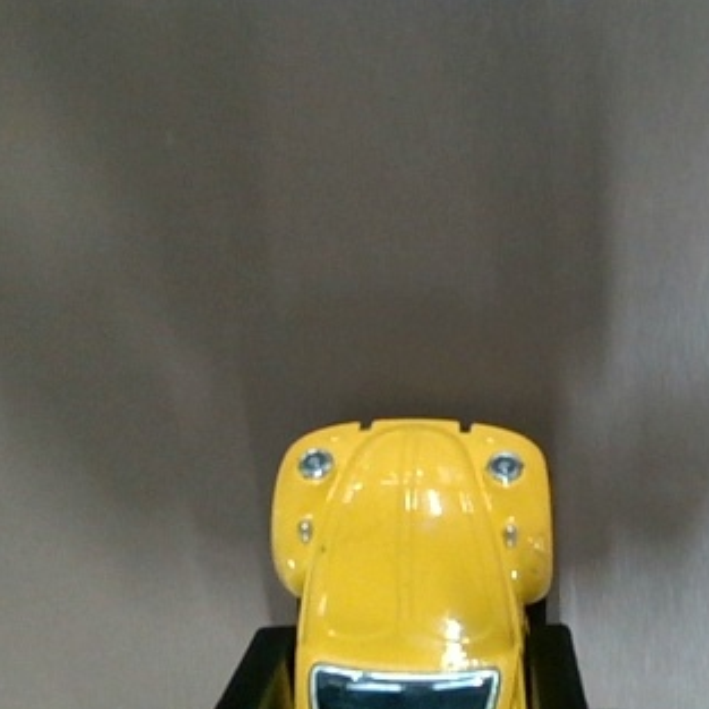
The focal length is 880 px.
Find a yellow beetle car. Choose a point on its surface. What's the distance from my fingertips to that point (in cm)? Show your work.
Where the fingertips would meet: at (414, 667), depth ≈ 16.4 cm
Yellow beetle car: at (408, 524), depth ≈ 13.3 cm
Forward = object depth - fingertip depth = 13.3 - 16.4 = -3.1 cm
Right of the fingertips ≈ 0.1 cm
Down from the fingertips ≈ -3.3 cm
Distance = √(forward² + right² + down²) = √((-3.1)² + 0.1² + (-3.3)²) = 4.5 cm
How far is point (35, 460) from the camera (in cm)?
16.4
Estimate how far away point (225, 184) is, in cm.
15.0
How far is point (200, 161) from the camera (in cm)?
14.9
